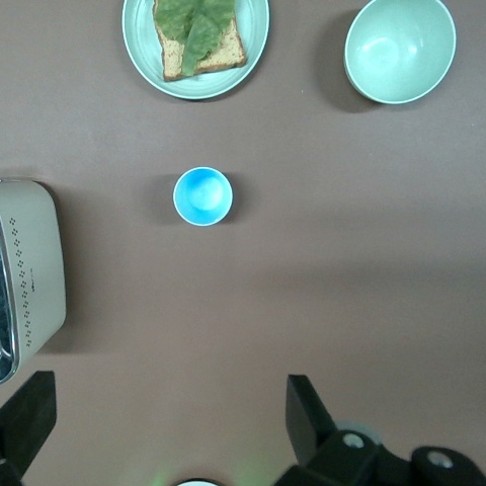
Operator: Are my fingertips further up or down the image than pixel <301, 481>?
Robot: Up
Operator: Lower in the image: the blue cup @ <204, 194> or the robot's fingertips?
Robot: The robot's fingertips
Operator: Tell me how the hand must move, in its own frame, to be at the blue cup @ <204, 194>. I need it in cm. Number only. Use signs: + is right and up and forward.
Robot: +2.1, +10.3, +43.2
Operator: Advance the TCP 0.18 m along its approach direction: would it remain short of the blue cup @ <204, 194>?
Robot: Yep
